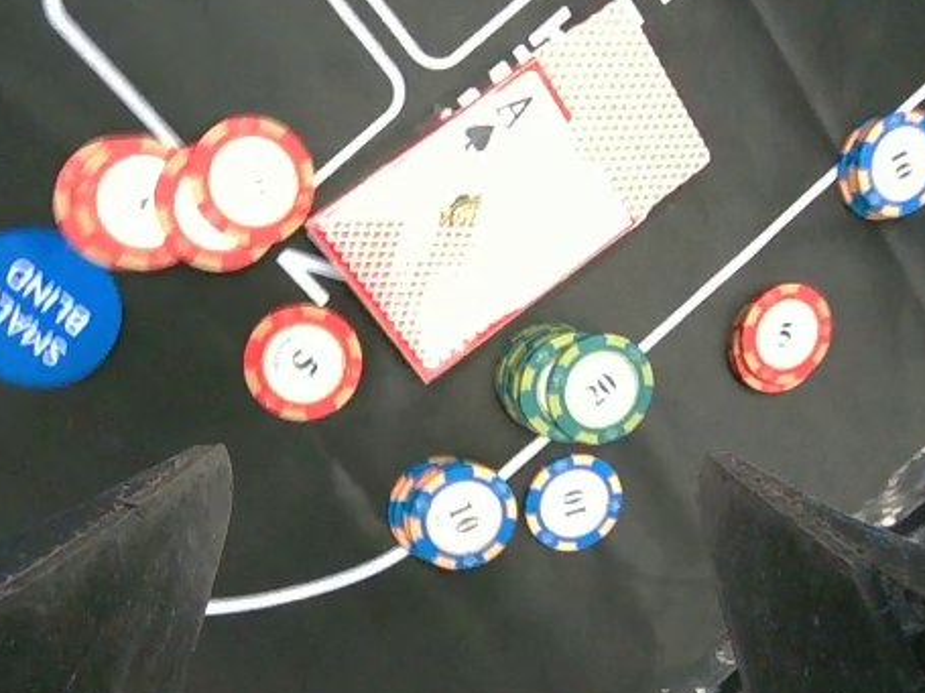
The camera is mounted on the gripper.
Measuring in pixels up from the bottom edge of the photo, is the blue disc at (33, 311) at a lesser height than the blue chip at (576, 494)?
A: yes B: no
B
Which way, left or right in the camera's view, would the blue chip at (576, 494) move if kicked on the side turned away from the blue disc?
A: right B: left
B
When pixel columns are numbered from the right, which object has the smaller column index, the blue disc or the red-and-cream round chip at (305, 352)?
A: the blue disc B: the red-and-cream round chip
B
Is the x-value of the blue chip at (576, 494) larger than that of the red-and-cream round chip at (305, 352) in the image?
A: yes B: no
A
